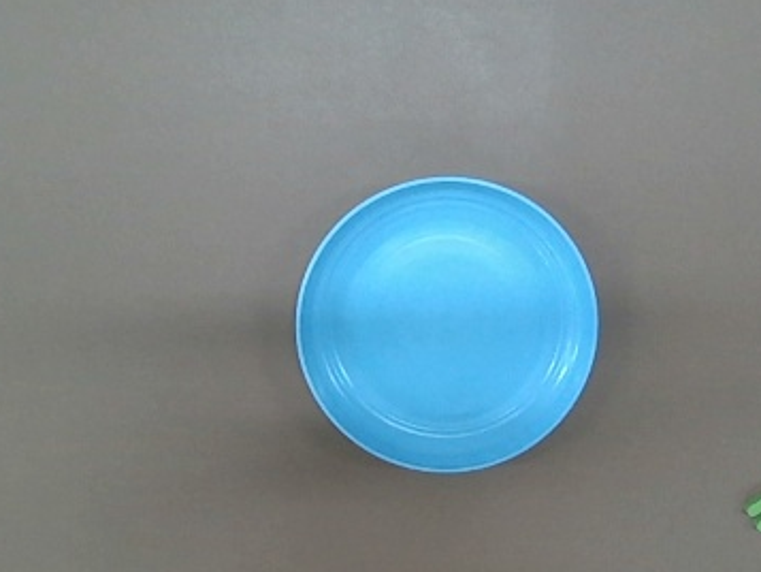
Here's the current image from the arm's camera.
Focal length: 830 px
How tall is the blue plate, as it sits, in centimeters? ~2.0 cm.
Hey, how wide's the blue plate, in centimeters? ~19.7 cm.
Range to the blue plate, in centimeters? ~55.9 cm.
